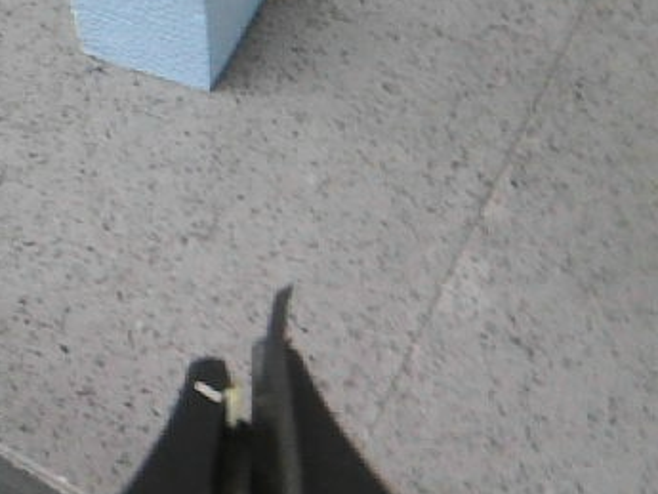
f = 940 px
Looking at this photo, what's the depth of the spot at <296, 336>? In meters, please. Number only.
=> 0.324
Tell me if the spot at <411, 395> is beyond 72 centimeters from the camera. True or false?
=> false
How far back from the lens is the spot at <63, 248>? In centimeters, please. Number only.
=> 33.5
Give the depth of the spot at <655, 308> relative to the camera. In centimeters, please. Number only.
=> 34.2
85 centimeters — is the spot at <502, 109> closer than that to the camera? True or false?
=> true
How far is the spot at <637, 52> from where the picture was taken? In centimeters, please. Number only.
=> 40.7
